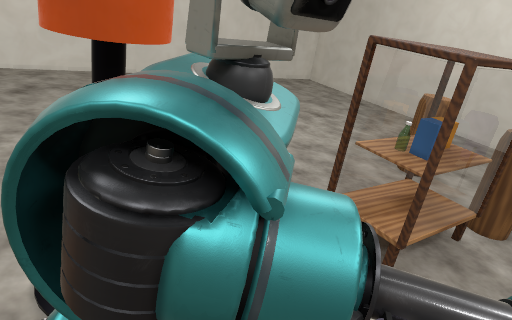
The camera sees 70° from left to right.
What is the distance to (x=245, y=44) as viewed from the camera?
35.0 cm

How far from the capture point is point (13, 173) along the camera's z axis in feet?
0.698

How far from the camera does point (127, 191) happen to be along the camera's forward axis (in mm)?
184

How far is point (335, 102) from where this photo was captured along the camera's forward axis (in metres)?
6.270

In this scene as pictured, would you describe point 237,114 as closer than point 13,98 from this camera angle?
Yes

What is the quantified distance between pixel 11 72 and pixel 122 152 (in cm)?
551.7

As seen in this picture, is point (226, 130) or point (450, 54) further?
point (450, 54)

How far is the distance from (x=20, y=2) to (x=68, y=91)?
141.0 centimetres

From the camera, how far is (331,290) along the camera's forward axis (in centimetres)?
18.9

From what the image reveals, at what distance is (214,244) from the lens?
0.606 feet

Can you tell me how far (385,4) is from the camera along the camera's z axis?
6.338 meters

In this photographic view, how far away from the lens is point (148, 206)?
0.181 metres

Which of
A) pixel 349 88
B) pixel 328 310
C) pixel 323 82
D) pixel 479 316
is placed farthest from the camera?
pixel 323 82

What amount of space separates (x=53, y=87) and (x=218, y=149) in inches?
193.96

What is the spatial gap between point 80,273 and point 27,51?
5.726 metres

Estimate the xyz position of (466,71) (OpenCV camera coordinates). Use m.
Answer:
(0.943, -0.397, 1.652)

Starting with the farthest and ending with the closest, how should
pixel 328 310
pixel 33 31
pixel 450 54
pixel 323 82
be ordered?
pixel 323 82 → pixel 33 31 → pixel 450 54 → pixel 328 310

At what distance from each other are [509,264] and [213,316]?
293.5cm

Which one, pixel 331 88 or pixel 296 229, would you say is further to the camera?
pixel 331 88

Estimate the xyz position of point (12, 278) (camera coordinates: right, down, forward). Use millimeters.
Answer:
(-1103, 537, 1671)

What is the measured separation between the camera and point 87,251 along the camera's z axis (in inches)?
7.37

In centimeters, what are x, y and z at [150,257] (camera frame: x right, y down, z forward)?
(-5.3, 4.9, 18.6)

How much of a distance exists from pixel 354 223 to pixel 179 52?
628.3 cm
